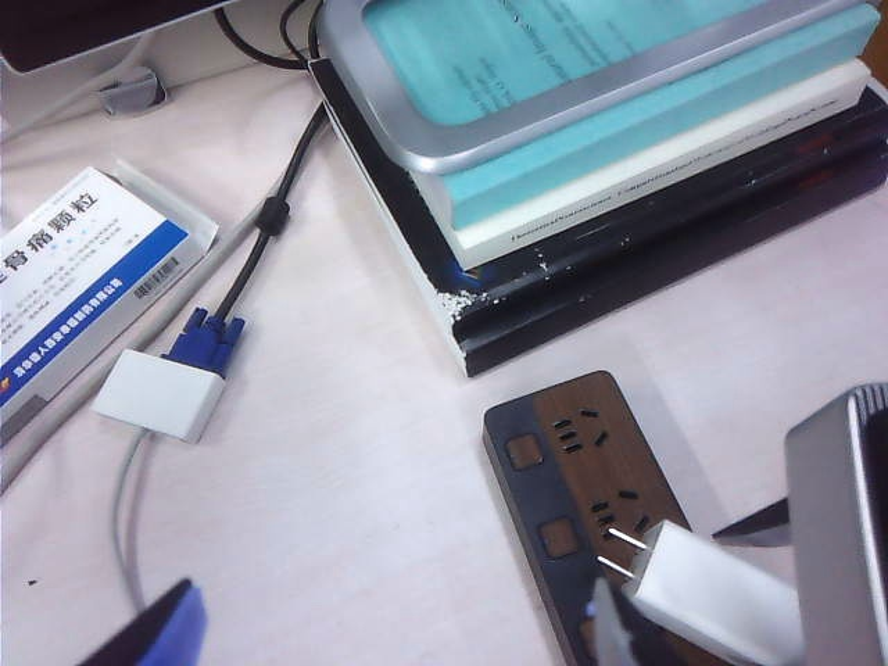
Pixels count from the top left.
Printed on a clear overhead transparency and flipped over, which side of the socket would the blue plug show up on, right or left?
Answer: right
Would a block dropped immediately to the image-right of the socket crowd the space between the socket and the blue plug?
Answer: no
